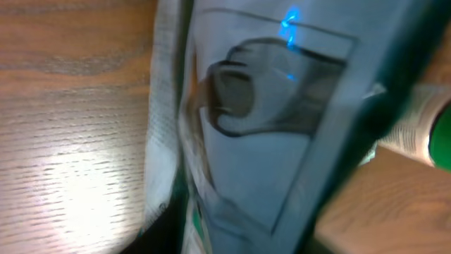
Operator question: is the green cap near x=440, y=132 to the gripper's left in this view?
Answer: No.
How far should I advance the hand so its fingertips are level with the green cap near x=440, y=132 (millimeters)? Reply in plain English.
Answer: Projected onto the approach axis, the distance from the fingertips to the green cap near x=440, y=132 comes to 81 mm.
